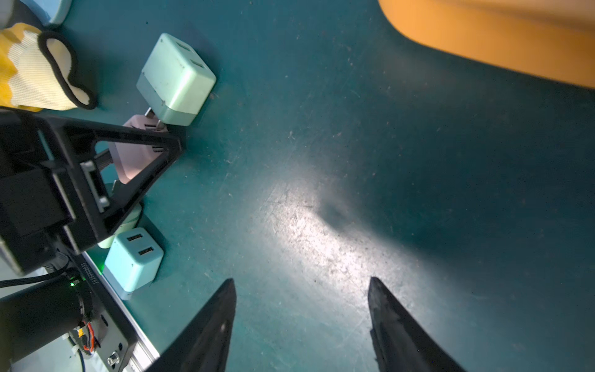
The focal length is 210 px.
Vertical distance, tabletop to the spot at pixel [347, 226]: 0.00 metres
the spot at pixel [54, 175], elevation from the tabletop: 0.09 metres
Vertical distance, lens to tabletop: 0.13 metres
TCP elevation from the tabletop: 0.05 metres
